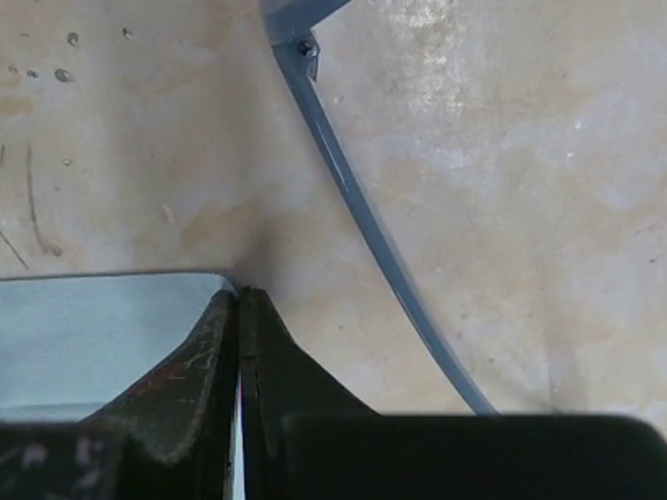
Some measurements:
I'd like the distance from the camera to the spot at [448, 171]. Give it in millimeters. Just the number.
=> 137
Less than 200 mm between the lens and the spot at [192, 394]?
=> yes
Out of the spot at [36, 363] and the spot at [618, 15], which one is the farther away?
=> spot at [36, 363]
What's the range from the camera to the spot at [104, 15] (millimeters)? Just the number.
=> 111
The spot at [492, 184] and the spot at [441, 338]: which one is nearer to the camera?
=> spot at [492, 184]
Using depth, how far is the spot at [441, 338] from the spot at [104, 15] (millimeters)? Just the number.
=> 107
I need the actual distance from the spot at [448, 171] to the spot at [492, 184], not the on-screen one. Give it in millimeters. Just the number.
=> 10
